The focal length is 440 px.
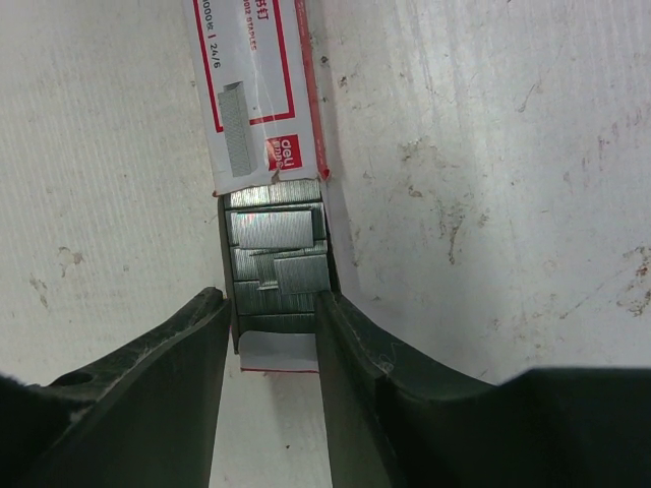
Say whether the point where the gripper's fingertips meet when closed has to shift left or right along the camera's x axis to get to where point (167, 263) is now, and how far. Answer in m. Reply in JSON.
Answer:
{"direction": "left", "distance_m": 0.043}

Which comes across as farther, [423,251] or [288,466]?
[288,466]

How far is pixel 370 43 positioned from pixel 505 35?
0.040 m

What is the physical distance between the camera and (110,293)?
0.572ft

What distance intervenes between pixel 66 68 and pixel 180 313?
0.119m

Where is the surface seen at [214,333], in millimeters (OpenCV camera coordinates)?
(-30, 24, 116)

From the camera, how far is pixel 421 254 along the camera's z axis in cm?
15.2

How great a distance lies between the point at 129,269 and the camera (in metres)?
0.171

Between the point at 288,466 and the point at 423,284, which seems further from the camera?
the point at 288,466

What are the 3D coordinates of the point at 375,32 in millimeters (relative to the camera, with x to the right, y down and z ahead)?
(16, -68, 142)

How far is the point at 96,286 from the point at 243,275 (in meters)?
0.075

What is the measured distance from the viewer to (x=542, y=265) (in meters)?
0.147

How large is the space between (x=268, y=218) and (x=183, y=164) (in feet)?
0.144

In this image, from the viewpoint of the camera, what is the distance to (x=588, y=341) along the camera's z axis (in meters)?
0.148

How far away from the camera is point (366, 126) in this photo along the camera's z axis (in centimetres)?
14.8

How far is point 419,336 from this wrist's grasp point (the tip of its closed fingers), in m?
0.053

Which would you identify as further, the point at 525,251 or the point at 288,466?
the point at 288,466

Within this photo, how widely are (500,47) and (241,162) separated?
86 millimetres

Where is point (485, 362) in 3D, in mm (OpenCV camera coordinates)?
(53, 40, 154)

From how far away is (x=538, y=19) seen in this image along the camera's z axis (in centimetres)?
13.5

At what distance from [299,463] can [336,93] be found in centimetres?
13.9

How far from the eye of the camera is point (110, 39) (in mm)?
157

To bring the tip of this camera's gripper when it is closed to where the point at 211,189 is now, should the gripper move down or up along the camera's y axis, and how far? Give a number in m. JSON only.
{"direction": "up", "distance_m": 0.038}

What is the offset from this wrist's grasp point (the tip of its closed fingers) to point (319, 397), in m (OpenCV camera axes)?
(0.016, 0.040, 0.019)

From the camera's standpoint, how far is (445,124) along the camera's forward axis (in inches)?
5.67
